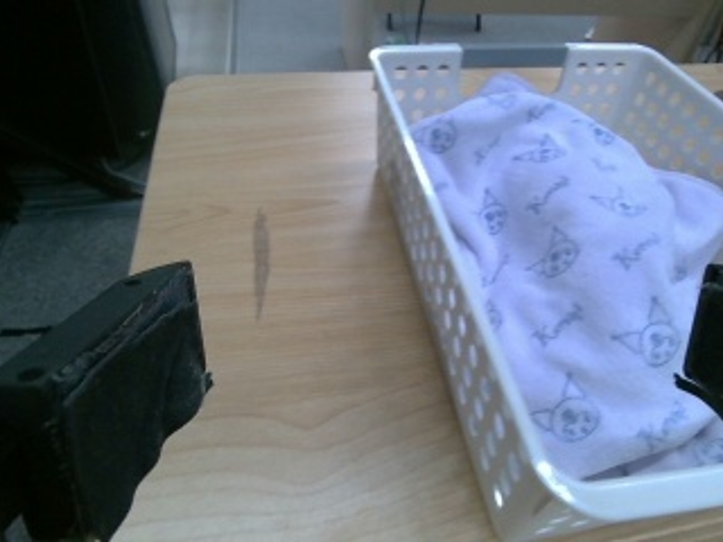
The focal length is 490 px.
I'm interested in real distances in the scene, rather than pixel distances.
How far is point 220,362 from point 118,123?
4.006 ft

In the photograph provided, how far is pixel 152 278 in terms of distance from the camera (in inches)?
3.21

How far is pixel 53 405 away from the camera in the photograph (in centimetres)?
5.6

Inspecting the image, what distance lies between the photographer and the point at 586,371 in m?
0.205

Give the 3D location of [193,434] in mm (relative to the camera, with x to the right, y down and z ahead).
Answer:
(-75, 73, 224)

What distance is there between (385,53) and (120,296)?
281 millimetres

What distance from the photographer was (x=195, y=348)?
0.086 m

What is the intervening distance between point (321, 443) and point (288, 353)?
52mm

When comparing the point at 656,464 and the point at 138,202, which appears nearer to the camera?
the point at 656,464

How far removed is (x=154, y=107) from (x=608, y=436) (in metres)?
1.447

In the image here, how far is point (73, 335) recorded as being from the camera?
0.066 m

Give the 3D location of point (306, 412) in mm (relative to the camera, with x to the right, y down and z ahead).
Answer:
(-26, 66, 232)

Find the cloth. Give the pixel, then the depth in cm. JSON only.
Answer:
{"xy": [579, 258], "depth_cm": 22.7}

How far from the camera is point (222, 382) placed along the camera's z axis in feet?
0.792

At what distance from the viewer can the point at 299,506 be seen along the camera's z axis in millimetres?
203

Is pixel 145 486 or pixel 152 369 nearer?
pixel 152 369

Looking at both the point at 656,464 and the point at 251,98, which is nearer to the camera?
the point at 656,464

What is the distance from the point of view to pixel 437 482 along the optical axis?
0.210 m
